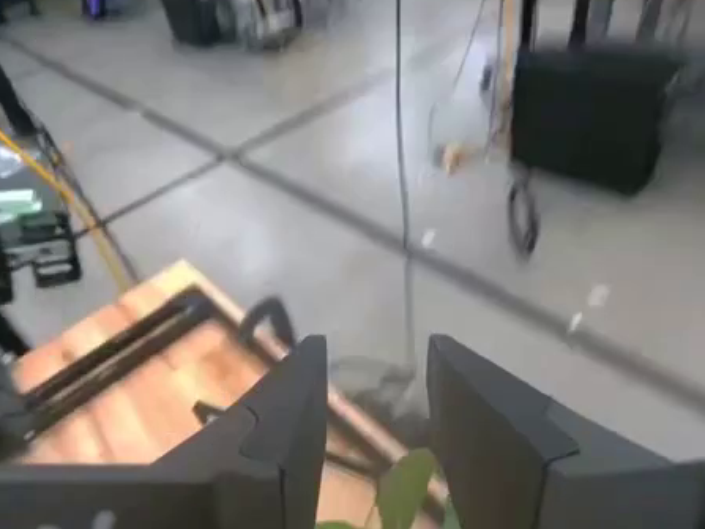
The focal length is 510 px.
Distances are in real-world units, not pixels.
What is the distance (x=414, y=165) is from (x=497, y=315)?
1138 mm

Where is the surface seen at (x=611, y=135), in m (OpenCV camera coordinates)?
(1.050, -0.526, 2.098)

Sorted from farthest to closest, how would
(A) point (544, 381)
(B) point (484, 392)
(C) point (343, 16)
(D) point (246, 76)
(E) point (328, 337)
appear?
(C) point (343, 16), (D) point (246, 76), (E) point (328, 337), (A) point (544, 381), (B) point (484, 392)

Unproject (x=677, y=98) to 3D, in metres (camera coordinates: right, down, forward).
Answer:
(1.303, -0.665, 2.072)

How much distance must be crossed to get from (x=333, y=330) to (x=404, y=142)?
1.423 metres

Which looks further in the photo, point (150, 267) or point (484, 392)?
point (150, 267)

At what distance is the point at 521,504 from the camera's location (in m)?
0.066

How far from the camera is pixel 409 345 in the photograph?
1.836 meters

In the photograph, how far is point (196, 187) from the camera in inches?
114.54

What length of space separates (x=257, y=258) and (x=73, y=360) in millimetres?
1523

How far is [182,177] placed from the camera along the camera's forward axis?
300.0cm

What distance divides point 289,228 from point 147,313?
1.625 m

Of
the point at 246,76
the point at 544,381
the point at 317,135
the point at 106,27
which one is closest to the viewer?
the point at 544,381

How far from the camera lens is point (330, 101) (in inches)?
137.36

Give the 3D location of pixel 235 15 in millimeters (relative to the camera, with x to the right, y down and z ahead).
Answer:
(-1032, -2195, 4437)

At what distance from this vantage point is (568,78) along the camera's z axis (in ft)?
6.760

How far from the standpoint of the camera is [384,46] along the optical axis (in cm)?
413.2

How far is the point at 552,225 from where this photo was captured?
222.6cm

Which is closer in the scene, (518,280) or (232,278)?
(518,280)

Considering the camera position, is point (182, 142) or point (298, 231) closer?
point (298, 231)

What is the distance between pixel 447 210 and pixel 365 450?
1.877 metres

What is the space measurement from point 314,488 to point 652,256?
2.244 metres

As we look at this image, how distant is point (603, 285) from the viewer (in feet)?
6.328
